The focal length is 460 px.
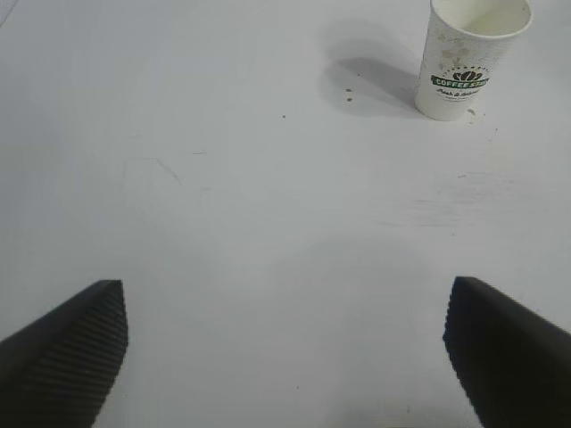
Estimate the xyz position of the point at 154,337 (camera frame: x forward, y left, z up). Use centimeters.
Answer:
(34.8, 10.3, -10.2)

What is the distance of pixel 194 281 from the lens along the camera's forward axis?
1.217ft

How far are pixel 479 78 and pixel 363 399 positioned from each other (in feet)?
0.936

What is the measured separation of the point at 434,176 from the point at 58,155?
352 mm

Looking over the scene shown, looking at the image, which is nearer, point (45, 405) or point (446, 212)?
point (45, 405)

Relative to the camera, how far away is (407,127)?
0.457 m

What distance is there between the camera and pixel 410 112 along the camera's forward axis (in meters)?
0.468

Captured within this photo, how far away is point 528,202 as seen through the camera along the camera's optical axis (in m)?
0.412

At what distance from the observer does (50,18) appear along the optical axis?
537 millimetres

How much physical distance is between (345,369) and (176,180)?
219 mm

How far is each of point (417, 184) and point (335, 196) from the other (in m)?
0.076

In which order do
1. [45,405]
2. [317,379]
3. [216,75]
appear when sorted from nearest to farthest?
[45,405] → [317,379] → [216,75]

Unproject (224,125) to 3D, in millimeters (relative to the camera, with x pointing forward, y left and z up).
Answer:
(456, 66, 76)

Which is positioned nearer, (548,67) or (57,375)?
(57,375)

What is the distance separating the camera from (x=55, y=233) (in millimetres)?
392

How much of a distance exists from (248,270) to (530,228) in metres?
0.244

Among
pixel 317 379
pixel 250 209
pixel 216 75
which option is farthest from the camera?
pixel 216 75

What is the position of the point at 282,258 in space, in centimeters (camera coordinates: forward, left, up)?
(38.3, 0.7, -4.7)

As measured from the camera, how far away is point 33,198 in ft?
1.345

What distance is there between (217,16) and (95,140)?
0.696ft

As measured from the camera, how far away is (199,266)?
1.240 ft

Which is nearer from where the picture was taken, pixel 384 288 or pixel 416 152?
pixel 384 288

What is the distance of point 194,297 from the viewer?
1.195 ft
